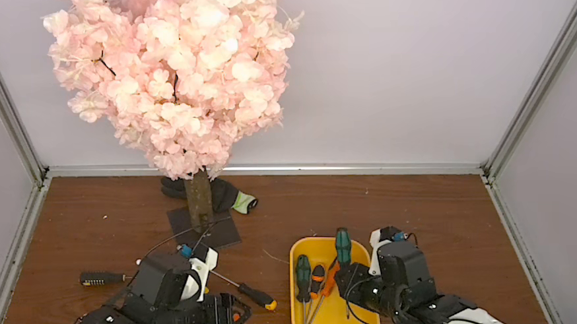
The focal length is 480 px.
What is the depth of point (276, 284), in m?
1.01
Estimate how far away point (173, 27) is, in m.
0.60
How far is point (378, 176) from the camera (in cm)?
122.1
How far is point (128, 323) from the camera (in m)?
0.59
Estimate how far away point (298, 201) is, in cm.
117.7
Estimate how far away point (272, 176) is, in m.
1.22
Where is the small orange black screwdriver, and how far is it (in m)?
(316, 278), 1.002 m
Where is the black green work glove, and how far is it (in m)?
(226, 197), 1.153 m
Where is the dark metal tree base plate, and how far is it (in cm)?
(223, 232), 111.3 cm
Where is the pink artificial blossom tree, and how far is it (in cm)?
(183, 57), 62.6 cm
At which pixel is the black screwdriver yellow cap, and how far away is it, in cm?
(272, 304), 96.6 cm
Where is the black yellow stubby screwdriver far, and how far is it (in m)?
(88, 280), 1.004 m
